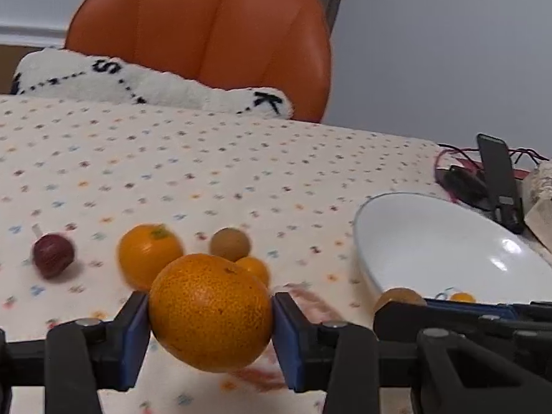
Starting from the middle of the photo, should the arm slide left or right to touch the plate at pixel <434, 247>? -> Right.
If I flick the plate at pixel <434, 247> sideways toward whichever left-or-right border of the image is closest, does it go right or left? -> Right.
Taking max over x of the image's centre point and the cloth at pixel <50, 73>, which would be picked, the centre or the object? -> The centre.
